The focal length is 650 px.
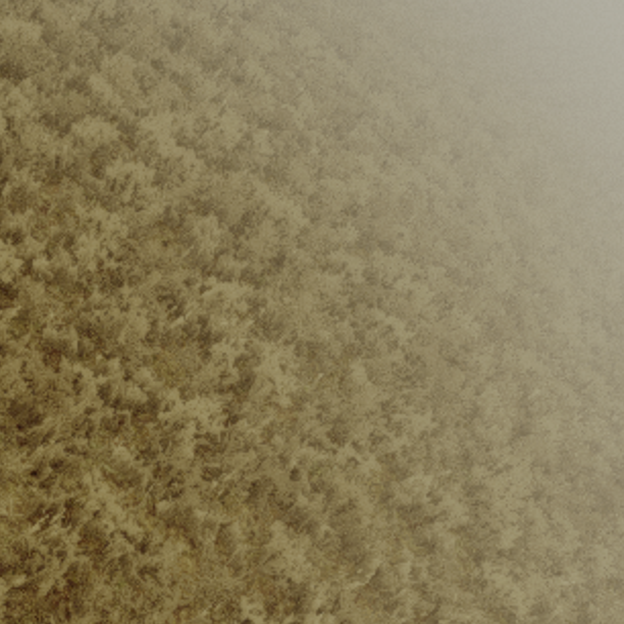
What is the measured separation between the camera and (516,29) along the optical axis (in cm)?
3188

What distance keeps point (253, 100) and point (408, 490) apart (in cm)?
640

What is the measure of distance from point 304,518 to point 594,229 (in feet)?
46.3

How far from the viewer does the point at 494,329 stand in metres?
10.8

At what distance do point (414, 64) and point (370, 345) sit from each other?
35.6 ft

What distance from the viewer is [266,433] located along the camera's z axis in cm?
678

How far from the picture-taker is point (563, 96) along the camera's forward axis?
2777 cm

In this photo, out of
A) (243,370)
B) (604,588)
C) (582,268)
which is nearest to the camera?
(243,370)

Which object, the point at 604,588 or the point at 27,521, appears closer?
the point at 27,521

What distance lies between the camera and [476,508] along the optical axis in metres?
8.15

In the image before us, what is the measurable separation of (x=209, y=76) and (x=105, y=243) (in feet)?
17.6

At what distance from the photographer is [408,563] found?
664 centimetres

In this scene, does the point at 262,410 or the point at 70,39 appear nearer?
the point at 262,410

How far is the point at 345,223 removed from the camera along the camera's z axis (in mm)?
10503

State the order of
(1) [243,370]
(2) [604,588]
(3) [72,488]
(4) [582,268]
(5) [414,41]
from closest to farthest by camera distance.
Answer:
(3) [72,488]
(1) [243,370]
(2) [604,588]
(4) [582,268]
(5) [414,41]

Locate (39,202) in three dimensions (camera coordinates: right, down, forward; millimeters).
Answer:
(-2921, -1176, 6556)

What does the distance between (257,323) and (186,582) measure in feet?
10.5

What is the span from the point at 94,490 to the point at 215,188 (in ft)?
14.1

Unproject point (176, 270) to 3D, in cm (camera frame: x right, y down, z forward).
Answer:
(-147, -46, 681)

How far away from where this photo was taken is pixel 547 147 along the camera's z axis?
20.8 metres

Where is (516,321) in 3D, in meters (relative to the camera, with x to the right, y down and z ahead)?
(3.34, 0.10, 11.68)

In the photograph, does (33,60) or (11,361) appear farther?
(33,60)

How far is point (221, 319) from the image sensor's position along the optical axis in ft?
22.2
